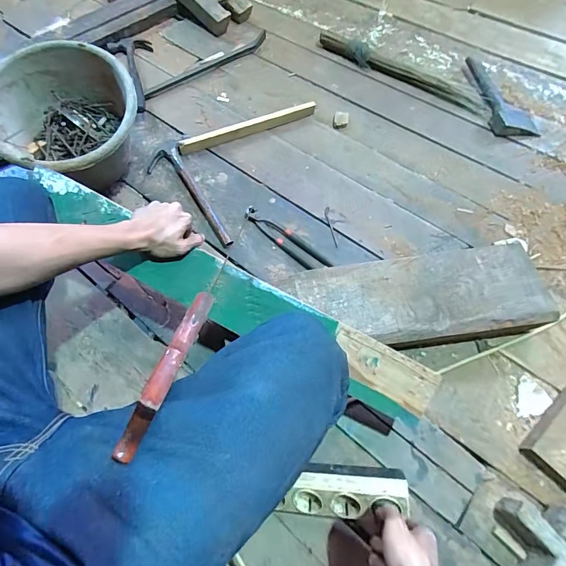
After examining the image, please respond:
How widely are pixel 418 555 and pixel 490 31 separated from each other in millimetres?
1252

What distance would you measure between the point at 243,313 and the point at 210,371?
0.15 metres

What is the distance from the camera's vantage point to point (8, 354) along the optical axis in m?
0.41

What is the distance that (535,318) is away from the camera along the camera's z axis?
0.71 metres

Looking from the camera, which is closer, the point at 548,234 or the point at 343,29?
the point at 548,234

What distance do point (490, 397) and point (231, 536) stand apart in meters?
0.53

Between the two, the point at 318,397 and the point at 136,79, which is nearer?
the point at 318,397

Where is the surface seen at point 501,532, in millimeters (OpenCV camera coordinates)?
(318, 364, 669)

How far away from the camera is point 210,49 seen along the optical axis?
3.199ft

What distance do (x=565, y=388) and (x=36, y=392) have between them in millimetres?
829

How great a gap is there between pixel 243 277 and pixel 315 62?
0.72 m

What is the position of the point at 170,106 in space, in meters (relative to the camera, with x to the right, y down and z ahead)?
(-0.296, -0.461, 0.900)

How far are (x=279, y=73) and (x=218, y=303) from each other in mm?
699

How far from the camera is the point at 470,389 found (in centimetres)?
73.7

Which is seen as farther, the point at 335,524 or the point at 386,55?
the point at 386,55

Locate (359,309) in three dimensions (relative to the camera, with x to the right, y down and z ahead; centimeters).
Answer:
(12.5, 3.8, 68.3)

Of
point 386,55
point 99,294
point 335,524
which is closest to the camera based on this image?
point 335,524

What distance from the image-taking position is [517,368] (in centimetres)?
75.4

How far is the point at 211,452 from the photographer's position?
39.7 cm

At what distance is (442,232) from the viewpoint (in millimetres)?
842

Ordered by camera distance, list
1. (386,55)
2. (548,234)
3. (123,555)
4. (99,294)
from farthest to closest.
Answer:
1. (386,55)
2. (548,234)
3. (99,294)
4. (123,555)

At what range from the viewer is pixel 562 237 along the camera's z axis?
853 mm

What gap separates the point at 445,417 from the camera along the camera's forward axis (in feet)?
2.36
